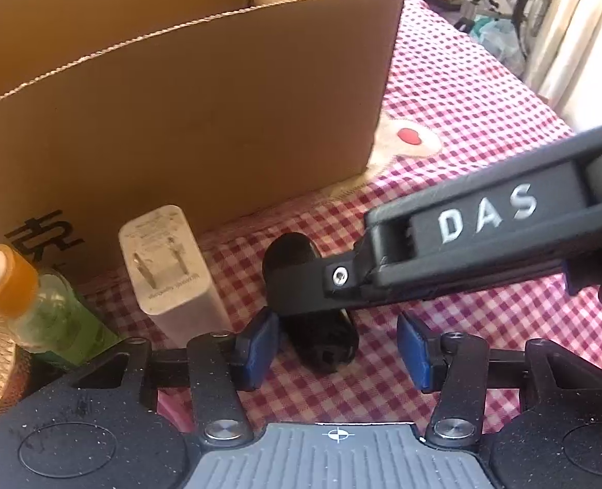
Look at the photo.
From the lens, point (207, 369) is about 0.087 m away.
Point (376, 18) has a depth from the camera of 0.125 m.
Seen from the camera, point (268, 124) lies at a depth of 0.147 m.
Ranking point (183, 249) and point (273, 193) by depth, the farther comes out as point (273, 193).
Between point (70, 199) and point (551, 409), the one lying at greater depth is point (70, 199).
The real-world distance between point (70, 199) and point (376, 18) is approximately 0.134 m.
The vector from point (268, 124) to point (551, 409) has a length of 0.134 m.
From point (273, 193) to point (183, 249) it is 0.066 m.
